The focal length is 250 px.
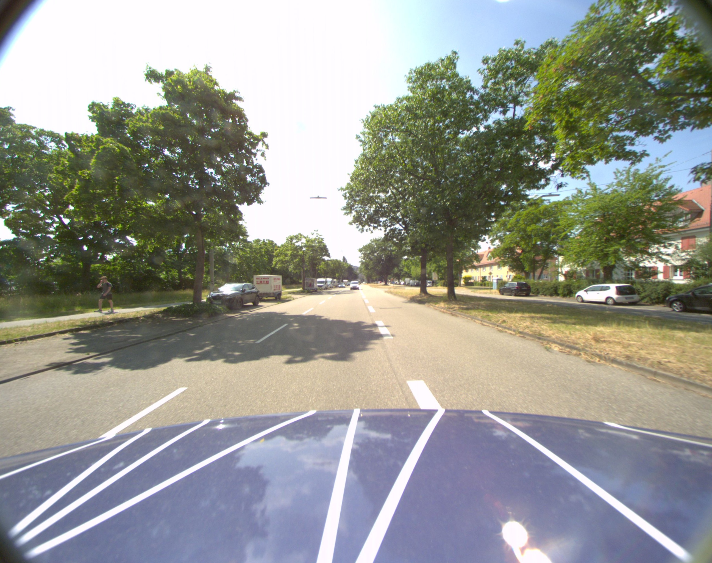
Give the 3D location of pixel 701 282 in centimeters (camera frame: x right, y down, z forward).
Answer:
(2022, -11, 1468)

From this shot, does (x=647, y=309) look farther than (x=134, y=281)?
No

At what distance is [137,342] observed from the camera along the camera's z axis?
7.61 metres

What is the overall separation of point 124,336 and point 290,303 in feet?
42.8

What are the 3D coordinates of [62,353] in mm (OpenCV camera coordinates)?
(-7479, 1759, 6345)

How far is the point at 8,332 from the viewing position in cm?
798

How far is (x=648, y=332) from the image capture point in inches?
249

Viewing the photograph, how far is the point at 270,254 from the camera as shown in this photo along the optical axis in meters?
60.3

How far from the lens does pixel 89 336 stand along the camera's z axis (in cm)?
829

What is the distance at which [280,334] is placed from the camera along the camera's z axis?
850 cm

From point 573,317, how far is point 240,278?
51819mm

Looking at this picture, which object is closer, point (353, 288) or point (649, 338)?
point (649, 338)

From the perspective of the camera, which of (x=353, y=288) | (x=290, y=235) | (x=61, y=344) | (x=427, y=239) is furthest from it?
(x=353, y=288)

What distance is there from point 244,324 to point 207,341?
296cm

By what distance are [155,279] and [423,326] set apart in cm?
3383

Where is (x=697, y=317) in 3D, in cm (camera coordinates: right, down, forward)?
(1695, 166, 1245)

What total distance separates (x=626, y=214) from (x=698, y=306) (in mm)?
8726

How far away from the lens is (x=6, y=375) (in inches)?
195

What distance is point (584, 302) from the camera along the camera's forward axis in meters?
19.7

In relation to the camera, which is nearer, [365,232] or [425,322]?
[425,322]

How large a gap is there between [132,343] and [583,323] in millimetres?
14071

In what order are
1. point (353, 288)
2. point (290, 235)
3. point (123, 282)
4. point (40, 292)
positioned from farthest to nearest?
point (353, 288) > point (290, 235) > point (123, 282) > point (40, 292)

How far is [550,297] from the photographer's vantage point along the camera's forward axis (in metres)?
26.1
